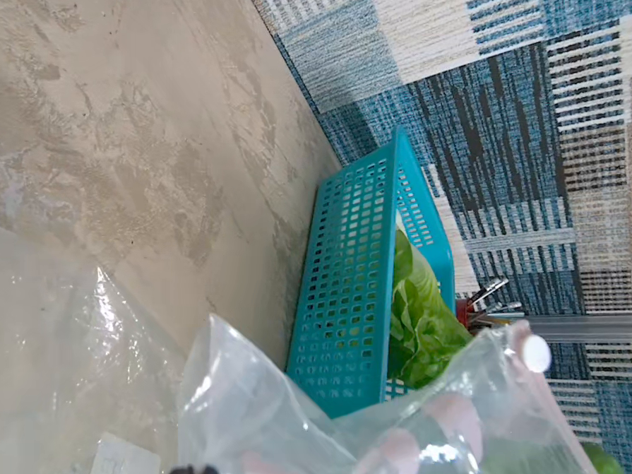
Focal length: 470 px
Q: Is pixel (271, 144) in front of pixel (97, 382), as seen from the camera?
A: No B: Yes
A: A: No
Q: how far between pixel (174, 62) and pixel (291, 50)
A: 15 inches B: 10 inches C: 7 inches
A: B: 10 inches
Q: distance camera pixel (291, 50)
A: 68 inches B: 115 inches C: 40 inches D: 23 inches
A: D: 23 inches
Q: How far are pixel (167, 184) and pixel (208, 102) from each other?
A: 5 inches B: 8 inches C: 3 inches D: 4 inches
A: D: 4 inches
Q: What is the distance between the camera and pixel (174, 62)?
A: 14 inches B: 23 inches
A: A: 14 inches
Q: What distance is there between pixel (97, 382) and pixel (593, 374)?
A: 123 inches B: 34 inches C: 65 inches D: 18 inches
A: B: 34 inches
Q: What distance is pixel (593, 374) from the camera at?
A: 275 inches B: 140 inches C: 71 inches D: 36 inches
A: D: 36 inches
Q: Pixel (167, 184) or pixel (208, 102): which one is nearer the camera?
A: pixel (167, 184) B: pixel (208, 102)
A: A: pixel (167, 184)
